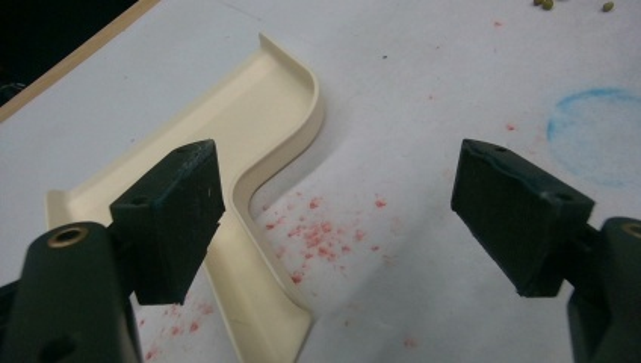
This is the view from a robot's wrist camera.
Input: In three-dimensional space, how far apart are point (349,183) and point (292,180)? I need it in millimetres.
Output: 32 millimetres
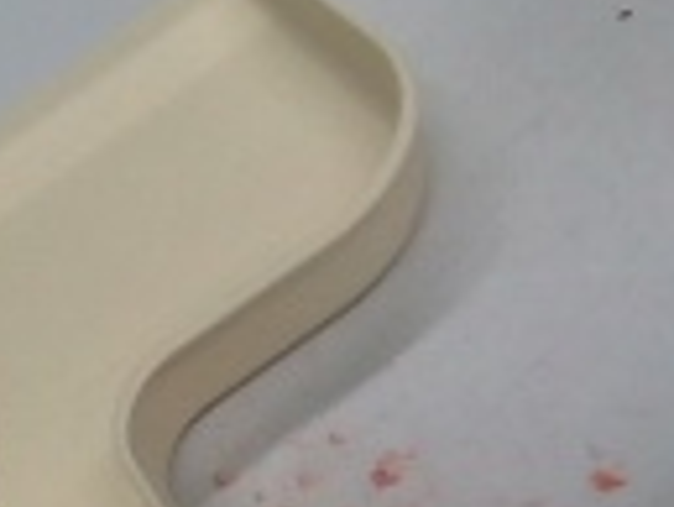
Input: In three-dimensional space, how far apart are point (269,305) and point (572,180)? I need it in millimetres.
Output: 57 millimetres
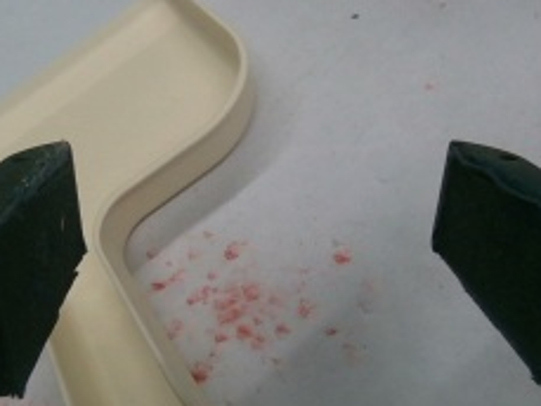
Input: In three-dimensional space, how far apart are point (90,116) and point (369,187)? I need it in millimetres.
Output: 112 millimetres
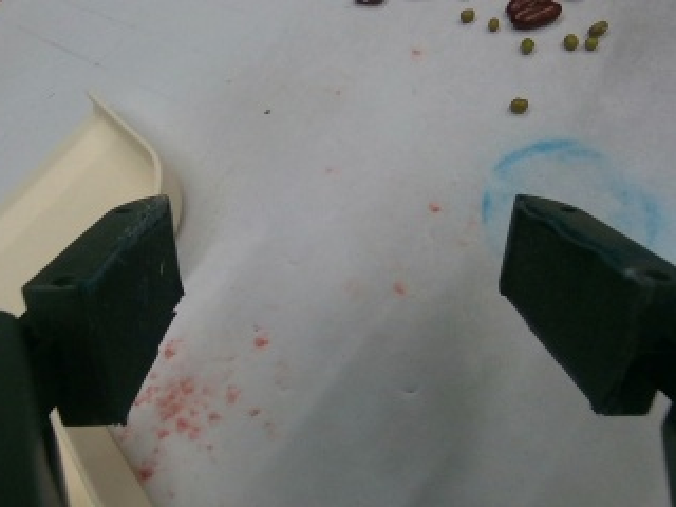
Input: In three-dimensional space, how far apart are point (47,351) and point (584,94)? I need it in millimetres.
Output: 165 millimetres
